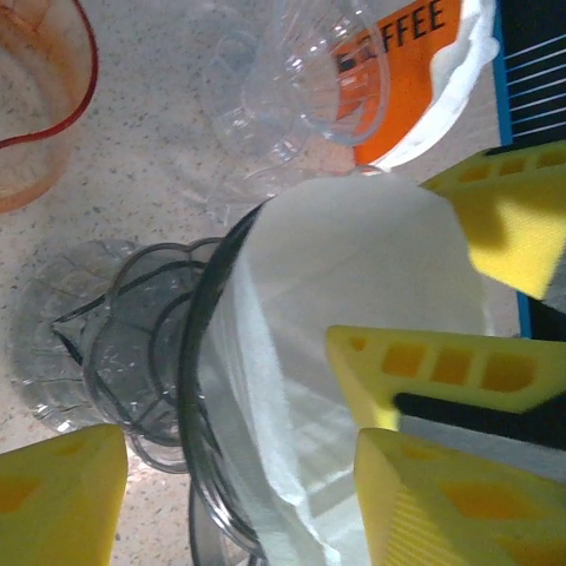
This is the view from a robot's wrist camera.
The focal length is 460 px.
Q1. If the arm carries something sideways from the white paper coffee filter at (x=351, y=295) to the smoky grey dripper at (x=198, y=389), which direction does it move across the picture, right or left?
A1. Left

Q2. If the image is covered over from the bottom upward, is the smoky grey dripper at (x=198, y=389) hidden before the white paper coffee filter at (x=351, y=295)?
A2. Yes

Q3. If you read the image row by row starting at the bottom edge, which of the smoky grey dripper at (x=198, y=389) or the white paper coffee filter at (x=351, y=295) comes up first?
A3. The smoky grey dripper

